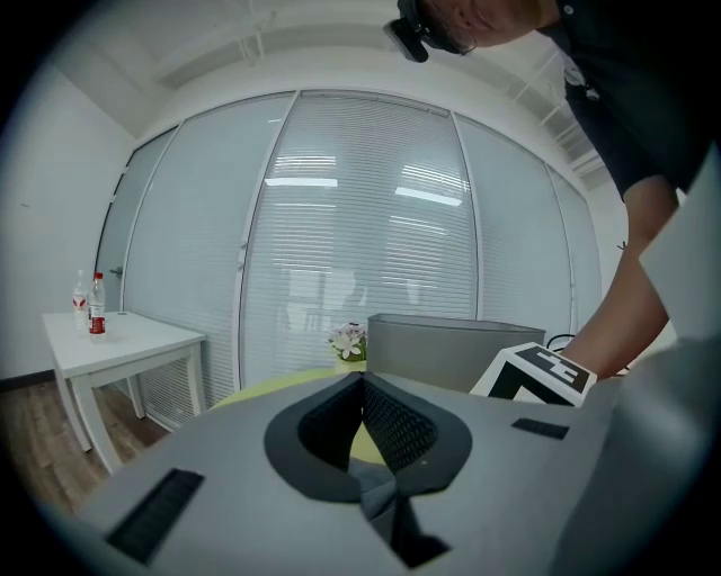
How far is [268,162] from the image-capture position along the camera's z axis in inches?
26.90

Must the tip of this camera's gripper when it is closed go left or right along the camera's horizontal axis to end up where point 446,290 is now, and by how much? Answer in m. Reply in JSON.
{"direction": "right", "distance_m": 0.377}

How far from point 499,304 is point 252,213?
1.272 m

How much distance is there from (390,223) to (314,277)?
0.406m

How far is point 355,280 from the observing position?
27.65 inches

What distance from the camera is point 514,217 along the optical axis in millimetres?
776

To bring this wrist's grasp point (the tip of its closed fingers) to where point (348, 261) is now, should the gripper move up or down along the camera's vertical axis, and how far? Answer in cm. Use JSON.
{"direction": "up", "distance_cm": 17.0}

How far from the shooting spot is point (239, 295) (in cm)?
62.7

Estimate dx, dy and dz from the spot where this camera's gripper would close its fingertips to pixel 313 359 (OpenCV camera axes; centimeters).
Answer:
(-20.9, 24.2, 56.1)

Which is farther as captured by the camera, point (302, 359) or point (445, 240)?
point (445, 240)

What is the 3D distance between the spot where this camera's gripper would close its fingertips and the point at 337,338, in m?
0.414

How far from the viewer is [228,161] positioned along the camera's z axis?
66.7cm

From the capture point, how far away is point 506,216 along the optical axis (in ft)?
2.526

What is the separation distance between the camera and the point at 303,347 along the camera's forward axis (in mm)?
672

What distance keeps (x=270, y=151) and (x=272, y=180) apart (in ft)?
0.628

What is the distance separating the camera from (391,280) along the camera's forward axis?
71.1 cm

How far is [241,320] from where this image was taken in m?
0.642

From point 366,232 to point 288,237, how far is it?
0.339 metres

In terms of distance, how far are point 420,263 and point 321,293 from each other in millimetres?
445

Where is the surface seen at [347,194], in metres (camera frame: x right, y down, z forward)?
(-0.064, -0.439, 0.720)

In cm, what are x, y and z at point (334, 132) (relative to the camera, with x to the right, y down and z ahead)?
(-15.3, -87.3, 73.7)

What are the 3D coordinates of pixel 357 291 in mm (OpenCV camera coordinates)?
(-16, 11, 701)

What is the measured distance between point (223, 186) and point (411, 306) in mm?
1114

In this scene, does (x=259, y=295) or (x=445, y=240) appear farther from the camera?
(x=445, y=240)
